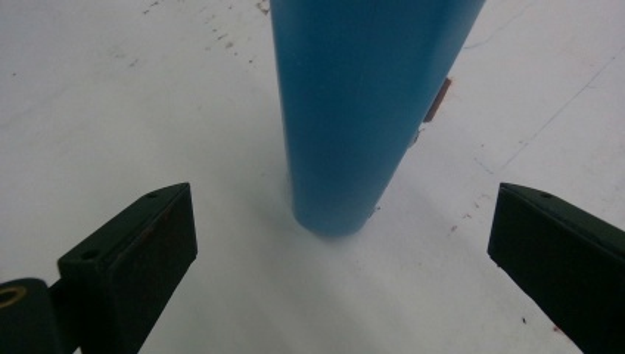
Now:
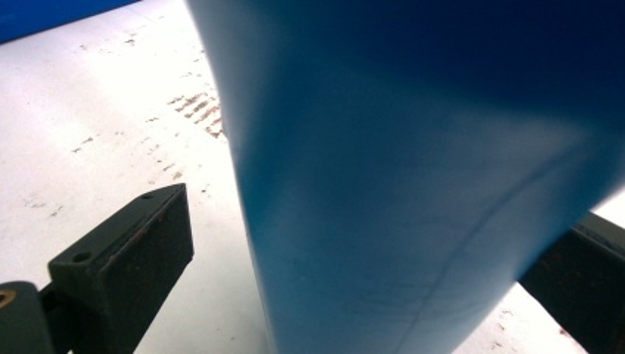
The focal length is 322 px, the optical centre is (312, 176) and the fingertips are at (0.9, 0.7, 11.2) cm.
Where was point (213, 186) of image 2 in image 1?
[258, 58]
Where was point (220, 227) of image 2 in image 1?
[262, 94]
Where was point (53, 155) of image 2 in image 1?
[128, 14]
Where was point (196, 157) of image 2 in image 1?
[246, 30]
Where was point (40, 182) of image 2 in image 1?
[120, 36]
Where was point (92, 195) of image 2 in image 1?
[160, 53]
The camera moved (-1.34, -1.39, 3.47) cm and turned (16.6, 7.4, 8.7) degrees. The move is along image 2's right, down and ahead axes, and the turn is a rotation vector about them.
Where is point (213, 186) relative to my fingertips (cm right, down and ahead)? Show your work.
In image 1: (258, 58)
Lens distortion: small
With the camera's turn undone = (258, 58) rotated by (-16.6, -7.4, -8.7) degrees = (208, 166)
Parallax in y = 166 − 186 = -20 px
Pixels from centre = 166 − 176 = -10 px
Depth = (focal length × move down − pixels from centre × move ahead) / parallax = (322 × (-1.39) − (-10) × 3.47) / (-20) = (-447.58 − (-34.7)) / (-20) = -412.88 / (-20) = 20.6 cm
Right of the camera = (x − centre x) × depth / focal length = (213 − 312) × 20.6 / 322 = -6.3 cm
Down from the camera = (y − centre y) × depth / focal length = (186 − 176) × 20.6 / 322 = 0.6 cm
From the fingertips = (right, down, depth) − fingertips = (-6.3, 0.6, 20.6) − (0.9, 0.7, 11.2) = (-7.2, -0.1, 9.4) cm
Would closing now pinch that exact spot? no
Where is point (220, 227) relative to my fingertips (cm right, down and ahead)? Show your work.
In image 1: (262, 94)
Lens distortion: small, but the parallax is too slight for a reliable depth
Depth by eye ≈ 18.2 cm
Right of the camera = (x − centre x) × depth / focal length = (220 − 312) × 18.2 / 322 = -5.2 cm
Down from the camera = (y − centre y) × depth / focal length = (227 − 176) × 18.2 / 322 = 2.9 cm
From the fingertips = (right, down, depth) − fingertips = (-5.2, 2.9, 18.2) − (0.9, 0.7, 11.2) = (-6.1, 2.2, 7.0) cm
Would closing now pinch that exact spot? no
